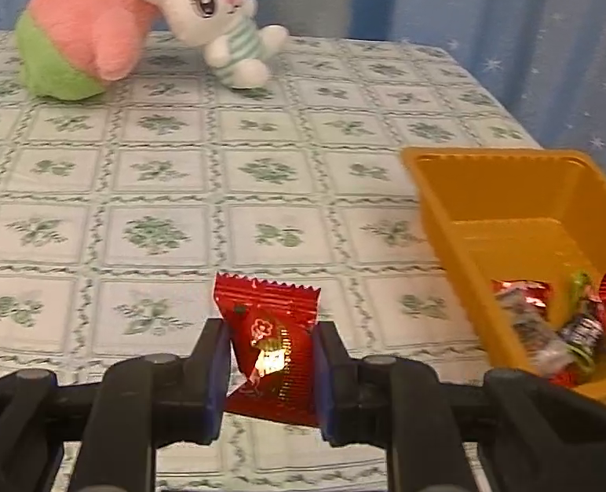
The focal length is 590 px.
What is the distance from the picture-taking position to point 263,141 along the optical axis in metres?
0.581

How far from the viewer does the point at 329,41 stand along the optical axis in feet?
2.739

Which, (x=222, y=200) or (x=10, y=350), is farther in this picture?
(x=222, y=200)

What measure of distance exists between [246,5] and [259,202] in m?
0.294

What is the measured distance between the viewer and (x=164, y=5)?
58.2cm

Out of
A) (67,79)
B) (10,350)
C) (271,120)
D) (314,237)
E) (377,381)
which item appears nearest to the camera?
(377,381)

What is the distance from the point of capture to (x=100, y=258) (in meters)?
0.432

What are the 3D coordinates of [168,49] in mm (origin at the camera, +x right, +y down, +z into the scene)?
(-181, -264, 747)

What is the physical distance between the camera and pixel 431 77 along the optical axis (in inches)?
30.60

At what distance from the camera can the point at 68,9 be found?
0.534m

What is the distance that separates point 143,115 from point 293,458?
407 mm

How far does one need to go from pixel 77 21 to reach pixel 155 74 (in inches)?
6.06

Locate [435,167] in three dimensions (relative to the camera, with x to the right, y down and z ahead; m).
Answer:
(0.115, -0.067, 0.496)

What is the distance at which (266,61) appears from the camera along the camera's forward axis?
67.0 cm

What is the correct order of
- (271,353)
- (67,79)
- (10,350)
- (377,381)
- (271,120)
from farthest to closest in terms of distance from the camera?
(271,120) → (67,79) → (10,350) → (271,353) → (377,381)

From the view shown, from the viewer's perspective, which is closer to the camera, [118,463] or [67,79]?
[118,463]

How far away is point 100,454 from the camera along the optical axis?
0.071 meters

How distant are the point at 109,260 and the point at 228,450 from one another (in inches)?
7.19

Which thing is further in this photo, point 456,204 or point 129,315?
point 456,204

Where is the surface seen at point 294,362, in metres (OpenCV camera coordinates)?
(-0.002, 0.029, 0.146)

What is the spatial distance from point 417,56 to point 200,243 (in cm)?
53.8

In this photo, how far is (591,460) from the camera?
0.067 metres

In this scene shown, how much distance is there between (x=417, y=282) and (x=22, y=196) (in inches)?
13.39
